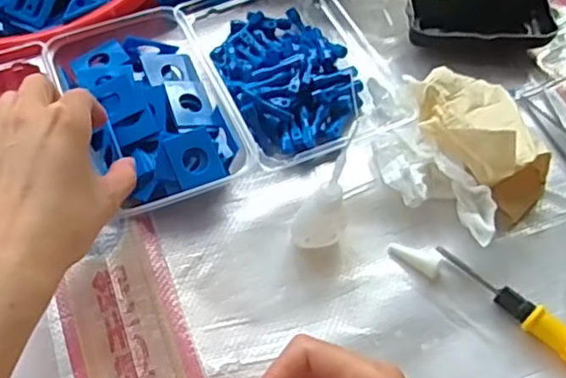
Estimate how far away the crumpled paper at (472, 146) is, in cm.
43.4
